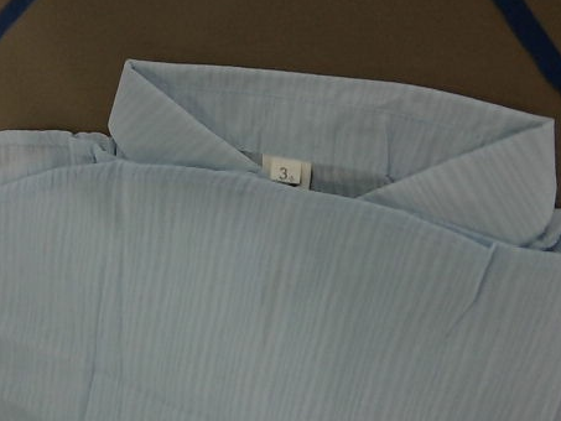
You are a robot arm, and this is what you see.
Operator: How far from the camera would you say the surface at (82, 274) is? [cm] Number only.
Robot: 32.5
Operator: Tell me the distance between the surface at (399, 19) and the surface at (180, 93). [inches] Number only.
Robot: 4.3
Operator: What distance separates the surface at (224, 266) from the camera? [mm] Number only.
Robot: 298
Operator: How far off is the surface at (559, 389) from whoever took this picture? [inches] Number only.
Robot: 10.6
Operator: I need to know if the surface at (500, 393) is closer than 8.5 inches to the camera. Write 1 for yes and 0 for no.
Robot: 0
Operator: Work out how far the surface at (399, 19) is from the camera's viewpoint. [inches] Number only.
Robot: 10.2
